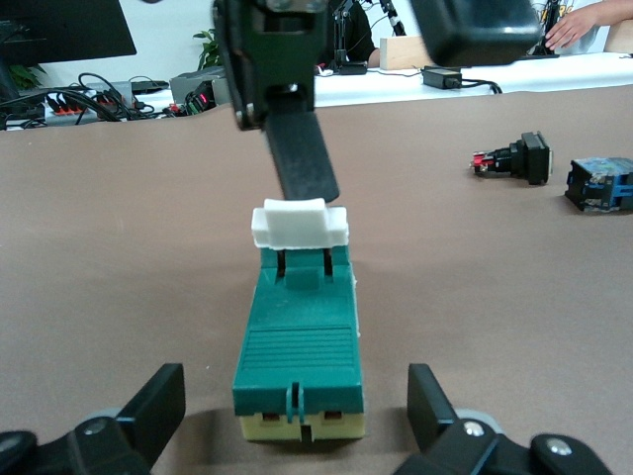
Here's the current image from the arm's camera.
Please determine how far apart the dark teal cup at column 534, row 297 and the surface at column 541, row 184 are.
I don't see any dark teal cup in this image.
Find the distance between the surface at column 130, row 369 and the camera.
17.3cm
